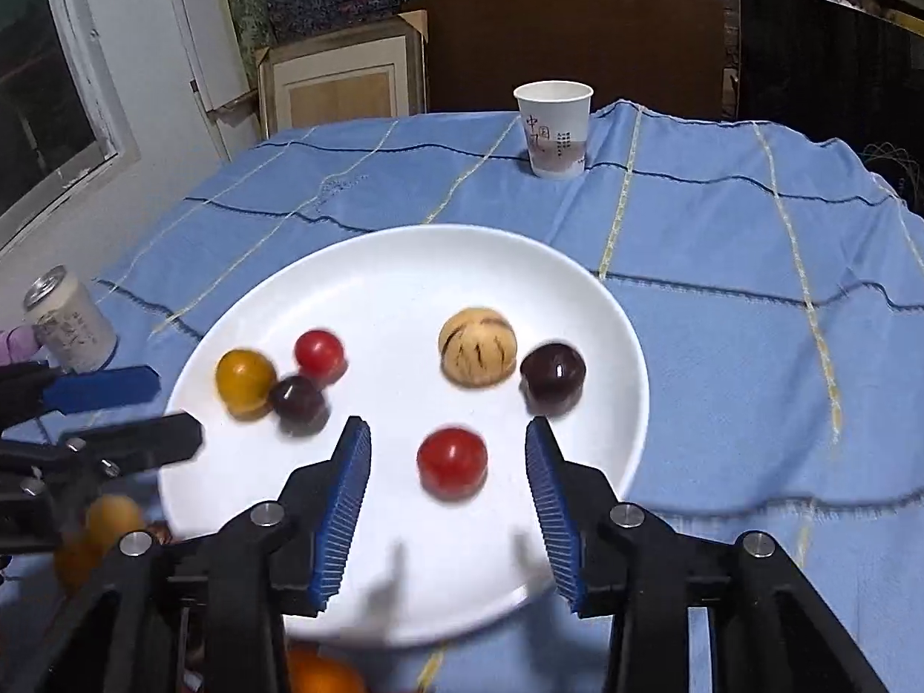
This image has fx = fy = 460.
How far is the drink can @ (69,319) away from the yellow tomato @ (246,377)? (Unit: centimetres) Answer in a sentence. The vector from the drink can @ (69,319) to the yellow tomato @ (246,377) has a length of 21.1 centimetres.
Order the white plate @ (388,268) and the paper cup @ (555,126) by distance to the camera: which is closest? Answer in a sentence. Between the white plate @ (388,268) and the paper cup @ (555,126), the lens is nearest to the white plate.
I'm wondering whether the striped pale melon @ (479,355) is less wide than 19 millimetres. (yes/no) No
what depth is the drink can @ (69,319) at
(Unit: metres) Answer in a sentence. Along the camera's viewing axis, the drink can @ (69,319) is 0.282 metres out.
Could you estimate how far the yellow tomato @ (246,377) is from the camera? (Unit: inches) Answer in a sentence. In camera coordinates, the yellow tomato @ (246,377) has a depth of 9.1 inches.
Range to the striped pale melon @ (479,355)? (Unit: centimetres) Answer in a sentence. Along the camera's viewing axis, the striped pale melon @ (479,355) is 22.6 centimetres out.
